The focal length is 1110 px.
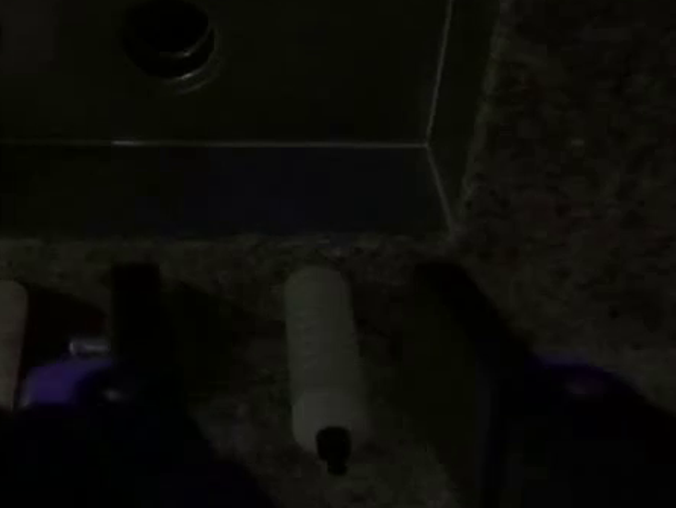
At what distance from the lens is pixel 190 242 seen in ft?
3.364

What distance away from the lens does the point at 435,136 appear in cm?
110.8

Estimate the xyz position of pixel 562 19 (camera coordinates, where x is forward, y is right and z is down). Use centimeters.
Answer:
(89.9, 16.4, -17.9)

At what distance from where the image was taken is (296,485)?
3.170ft

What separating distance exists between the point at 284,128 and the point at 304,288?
0.604 feet

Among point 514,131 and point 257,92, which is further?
point 257,92

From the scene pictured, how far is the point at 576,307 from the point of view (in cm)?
110.4

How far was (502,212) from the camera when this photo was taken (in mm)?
1021

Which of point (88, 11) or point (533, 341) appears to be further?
point (533, 341)

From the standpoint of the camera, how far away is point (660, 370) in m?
1.122

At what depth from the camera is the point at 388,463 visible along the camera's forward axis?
0.992 m

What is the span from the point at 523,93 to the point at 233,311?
33.4cm

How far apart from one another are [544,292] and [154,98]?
16.12 inches

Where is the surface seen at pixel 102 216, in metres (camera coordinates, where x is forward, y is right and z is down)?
(1.042, -0.223, -0.035)

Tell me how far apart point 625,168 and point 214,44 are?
375mm

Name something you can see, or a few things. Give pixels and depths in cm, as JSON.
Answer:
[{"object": "white bottle", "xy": [322, 356], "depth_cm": 96.6}, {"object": "sink", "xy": [178, 187], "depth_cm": 107.7}]

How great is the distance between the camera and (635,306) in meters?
1.109
